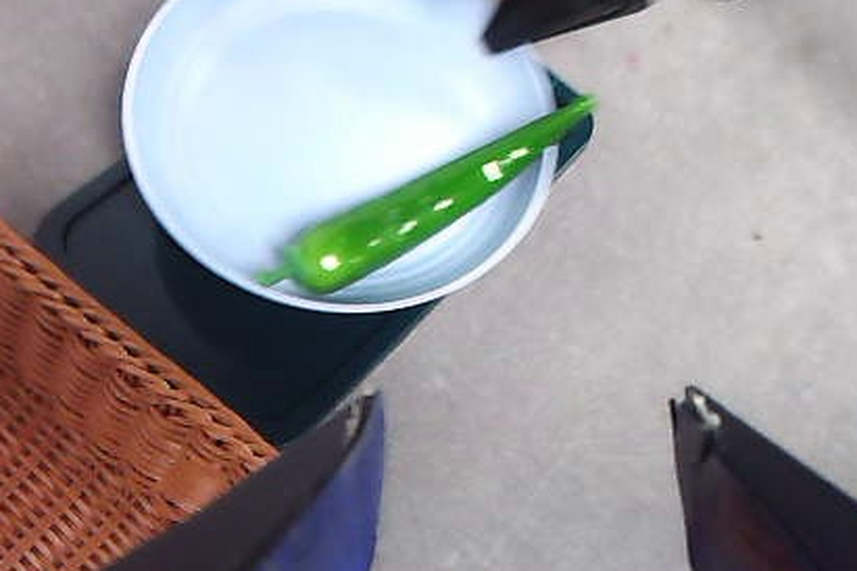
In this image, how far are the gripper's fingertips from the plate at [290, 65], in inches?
16.6 in.
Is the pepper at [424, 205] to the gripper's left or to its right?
Left.
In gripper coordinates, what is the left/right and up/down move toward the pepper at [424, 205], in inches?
Left by 2.1 in, down by 3.2 in.
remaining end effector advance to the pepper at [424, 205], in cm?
32.8 cm.
